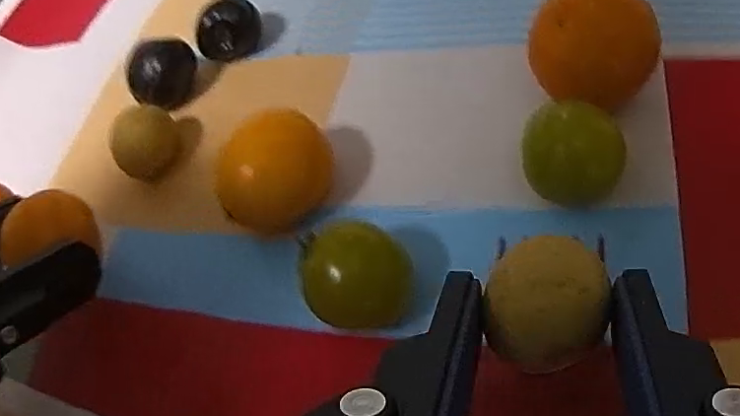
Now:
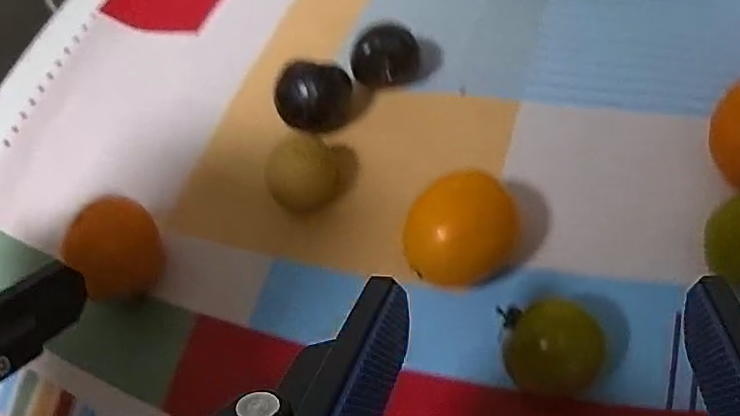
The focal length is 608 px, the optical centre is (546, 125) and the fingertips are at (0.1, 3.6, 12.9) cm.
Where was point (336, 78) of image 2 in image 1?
[180, 53]
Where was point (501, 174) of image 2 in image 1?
[324, 122]
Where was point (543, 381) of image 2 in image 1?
[341, 312]
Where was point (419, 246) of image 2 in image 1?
[228, 189]
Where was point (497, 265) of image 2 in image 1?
[309, 203]
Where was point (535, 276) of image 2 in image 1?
[353, 215]
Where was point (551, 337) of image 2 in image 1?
[343, 261]
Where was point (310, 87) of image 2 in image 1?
[154, 63]
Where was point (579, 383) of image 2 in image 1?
[385, 315]
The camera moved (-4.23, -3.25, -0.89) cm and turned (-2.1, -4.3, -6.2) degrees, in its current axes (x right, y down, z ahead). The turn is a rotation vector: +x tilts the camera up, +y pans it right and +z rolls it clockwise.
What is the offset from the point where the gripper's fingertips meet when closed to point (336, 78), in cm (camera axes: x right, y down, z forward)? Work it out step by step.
Match in image 1: (180, 53)
Lens distortion: too large to triangulate
Depth ≈ 21.6 cm
Right of the camera ≈ -7.8 cm
Down from the camera ≈ -1.7 cm
Offset = (right, down, depth) - fingertips = (-7.8, -1.7, 21.6) - (0.1, 3.6, 12.9) = (-7.9, -5.3, 8.7) cm
Is that point where the fingertips would close? no
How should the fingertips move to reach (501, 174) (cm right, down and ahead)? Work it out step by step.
Match in image 1: (324, 122)
Lens distortion: too large to triangulate
Depth ≈ 21.0 cm
Right of the camera = (x - centre x) · depth / focal length = (501 - 546) · 21.0 / 608 = -1.6 cm
Down from the camera = (y - centre y) · depth / focal length = (174 - 125) · 21.0 / 608 = 1.7 cm
Offset = (right, down, depth) - fingertips = (-1.6, 1.7, 21.0) - (0.1, 3.6, 12.9) = (-1.7, -1.9, 8.1) cm
Is that point where the fingertips would close? no
